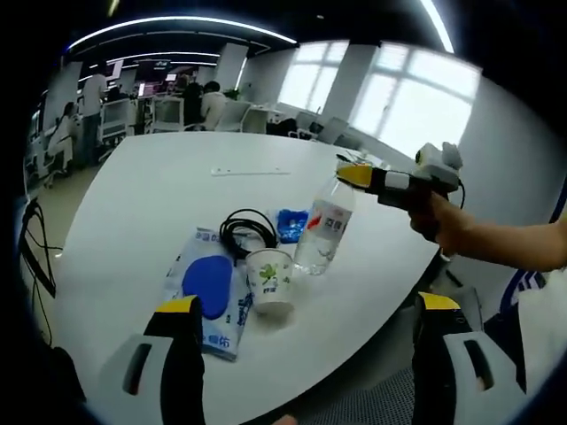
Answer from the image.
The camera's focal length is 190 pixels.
[INFO] the paper cup width (mm): 56
[INFO] camera proximity the paper cup vs the thin strip: paper cup
[INFO] farther from viewpoint the blue-and-white packet vs the small blue pouch: small blue pouch
